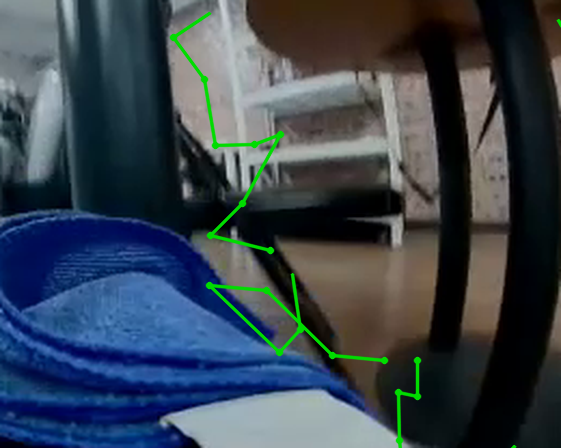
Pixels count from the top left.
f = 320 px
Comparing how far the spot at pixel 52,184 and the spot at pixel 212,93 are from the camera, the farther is the spot at pixel 212,93.
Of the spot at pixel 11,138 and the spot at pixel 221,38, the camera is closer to the spot at pixel 11,138.
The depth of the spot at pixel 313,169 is 2.61 m.
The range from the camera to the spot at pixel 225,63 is 2.73 m.
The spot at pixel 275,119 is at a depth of 2.65 m.
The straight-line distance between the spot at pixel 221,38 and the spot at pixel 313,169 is 1.40 m.
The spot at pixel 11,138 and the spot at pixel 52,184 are 0.20 m apart.
